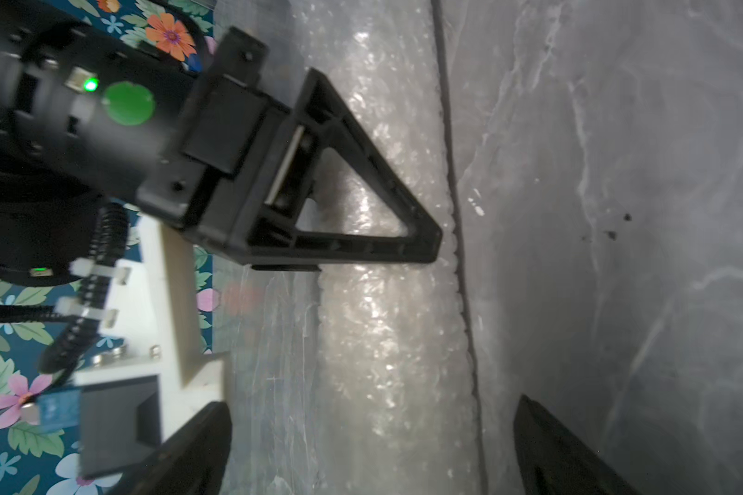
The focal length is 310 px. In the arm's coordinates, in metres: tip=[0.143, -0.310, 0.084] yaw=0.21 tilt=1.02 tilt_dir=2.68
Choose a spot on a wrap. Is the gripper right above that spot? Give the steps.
Wrap: pixel (380, 321)
Where the gripper would land: (510, 369)
Offset right in the picture ≈ -0.032 m
Offset up in the picture ≈ 0.020 m
Picture right, in the arm's axes = (cos(yaw), sin(yaw)) = (cos(0.21), sin(0.21)) = (0.978, 0.208)
Picture up, in the arm's axes = (-sin(yaw), cos(yaw)) = (-0.208, 0.978)
Move = offset right * picture right + offset up * picture up = -0.032 * (0.978, 0.208) + 0.020 * (-0.208, 0.978) = (-0.035, 0.013) m
Goal = tip + move = (0.143, -0.310) + (-0.035, 0.013) = (0.108, -0.297) m
Length of the move = sqrt((-0.035)^2 + 0.013^2) = 0.037 m
Lined up (within 0.02 m)? 0.037 >= 0.02, so no
